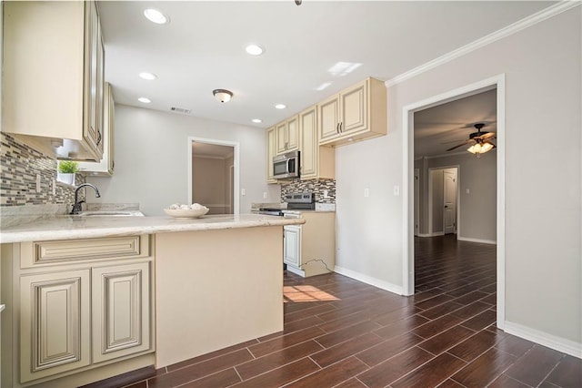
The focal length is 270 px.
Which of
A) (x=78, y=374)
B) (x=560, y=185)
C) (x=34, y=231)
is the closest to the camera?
(x=34, y=231)

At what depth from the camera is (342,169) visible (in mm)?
3814

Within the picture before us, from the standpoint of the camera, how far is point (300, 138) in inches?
165

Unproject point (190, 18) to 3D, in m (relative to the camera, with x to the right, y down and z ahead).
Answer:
(-0.75, -1.30, 1.99)

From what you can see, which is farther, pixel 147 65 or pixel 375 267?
pixel 375 267

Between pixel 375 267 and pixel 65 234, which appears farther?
pixel 375 267

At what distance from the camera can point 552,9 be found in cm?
188

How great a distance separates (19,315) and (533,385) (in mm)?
2726

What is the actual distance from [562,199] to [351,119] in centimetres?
202

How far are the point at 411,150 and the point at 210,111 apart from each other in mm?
2950

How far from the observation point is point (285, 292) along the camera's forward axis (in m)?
3.04

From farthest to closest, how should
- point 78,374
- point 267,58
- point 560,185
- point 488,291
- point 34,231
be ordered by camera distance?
point 488,291, point 267,58, point 560,185, point 78,374, point 34,231

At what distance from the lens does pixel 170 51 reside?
2436 millimetres

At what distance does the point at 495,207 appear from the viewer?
6.18 metres

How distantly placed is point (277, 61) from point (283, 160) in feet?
6.57

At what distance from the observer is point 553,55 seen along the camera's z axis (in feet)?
6.29

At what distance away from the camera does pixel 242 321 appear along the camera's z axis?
1.95 metres

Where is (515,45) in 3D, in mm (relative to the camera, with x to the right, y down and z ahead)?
(1768, -1173, 2111)

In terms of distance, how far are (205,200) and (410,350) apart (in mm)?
7805

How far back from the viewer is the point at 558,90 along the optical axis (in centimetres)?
188

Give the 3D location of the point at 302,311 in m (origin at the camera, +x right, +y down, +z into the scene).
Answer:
(0.11, 1.10, 2.51)

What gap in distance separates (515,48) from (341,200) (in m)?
2.36

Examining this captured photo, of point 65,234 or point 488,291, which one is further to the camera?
point 488,291
